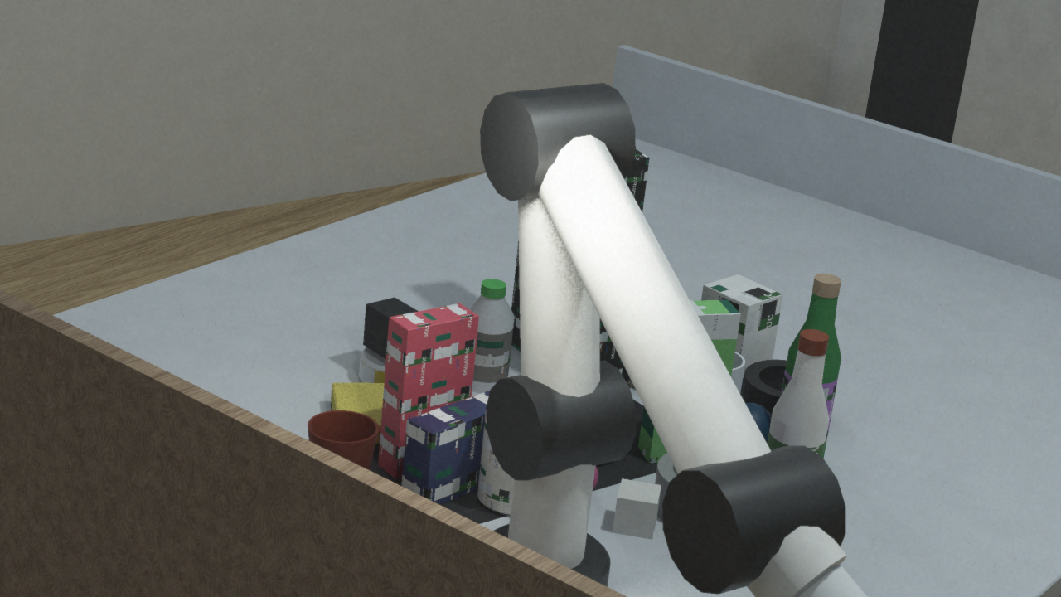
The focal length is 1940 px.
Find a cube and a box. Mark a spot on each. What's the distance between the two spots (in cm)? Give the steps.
Cube: at (637, 508), depth ≈ 204.2 cm
Box: at (423, 371), depth ≈ 208.1 cm
Difference in the image plane ≈ 26.8 cm
Depth difference = 208.1 − 204.2 = 3.9 cm
Total distance = √(difference in the image plane² + depth difference²) = √(26.8² + 3.9²) = 27.1 cm
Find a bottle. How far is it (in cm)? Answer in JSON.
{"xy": [492, 335], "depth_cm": 230.3}
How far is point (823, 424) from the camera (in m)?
2.029
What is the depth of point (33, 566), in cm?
201.3
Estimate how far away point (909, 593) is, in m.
2.004
